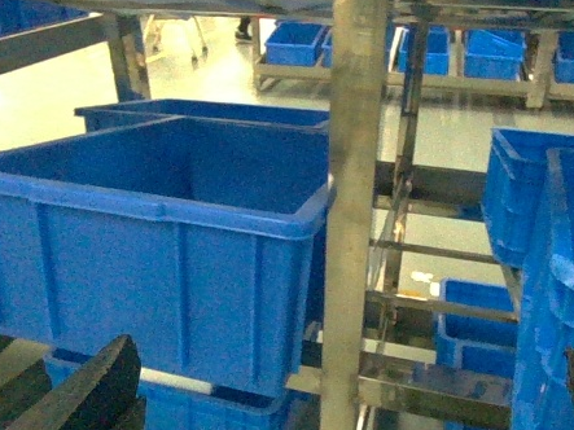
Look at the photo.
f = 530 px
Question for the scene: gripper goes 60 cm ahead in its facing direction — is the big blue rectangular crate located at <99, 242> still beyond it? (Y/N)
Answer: N.
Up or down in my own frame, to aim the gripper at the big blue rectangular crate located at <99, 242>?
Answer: Down.
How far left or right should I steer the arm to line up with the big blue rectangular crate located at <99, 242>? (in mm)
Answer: 192 mm left.
